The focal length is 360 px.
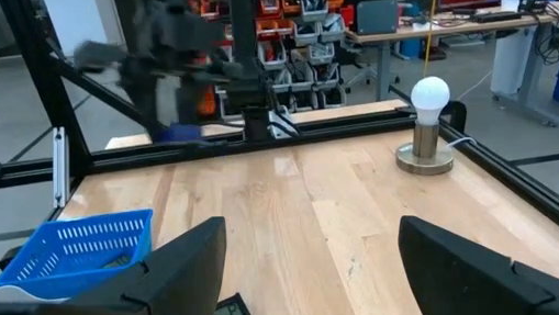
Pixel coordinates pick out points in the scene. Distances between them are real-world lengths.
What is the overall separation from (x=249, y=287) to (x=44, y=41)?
53.7 cm

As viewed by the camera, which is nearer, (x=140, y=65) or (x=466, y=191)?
(x=140, y=65)

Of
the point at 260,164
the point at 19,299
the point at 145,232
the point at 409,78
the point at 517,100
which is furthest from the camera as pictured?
the point at 409,78

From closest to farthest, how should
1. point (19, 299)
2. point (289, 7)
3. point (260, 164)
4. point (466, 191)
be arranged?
1. point (19, 299)
2. point (466, 191)
3. point (260, 164)
4. point (289, 7)

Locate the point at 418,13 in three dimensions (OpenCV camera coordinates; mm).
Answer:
(1021, -1053, 2626)

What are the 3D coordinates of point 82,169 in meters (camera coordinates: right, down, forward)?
(-0.398, 0.025, 0.710)

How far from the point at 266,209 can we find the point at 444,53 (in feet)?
15.256

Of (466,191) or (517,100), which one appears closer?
(466,191)

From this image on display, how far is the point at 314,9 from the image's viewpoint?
7.070ft

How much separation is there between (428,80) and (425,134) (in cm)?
8.9

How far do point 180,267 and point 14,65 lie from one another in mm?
6673

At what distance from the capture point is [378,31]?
87.37 inches

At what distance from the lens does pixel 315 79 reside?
236.7 cm

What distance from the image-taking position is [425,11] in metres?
2.649

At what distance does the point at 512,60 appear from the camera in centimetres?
293.7

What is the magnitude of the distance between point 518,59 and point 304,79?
73.22 inches

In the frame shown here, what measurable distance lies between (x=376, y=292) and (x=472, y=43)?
532.4 centimetres

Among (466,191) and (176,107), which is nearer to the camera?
(176,107)

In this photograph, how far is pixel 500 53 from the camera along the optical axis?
3.038 metres

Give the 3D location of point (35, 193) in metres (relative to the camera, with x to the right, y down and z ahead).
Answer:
(-1.692, 0.252, 2.417)

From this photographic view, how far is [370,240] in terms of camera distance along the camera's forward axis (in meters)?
0.475

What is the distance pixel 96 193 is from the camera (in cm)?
65.4

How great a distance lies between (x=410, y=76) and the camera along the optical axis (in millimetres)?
3733
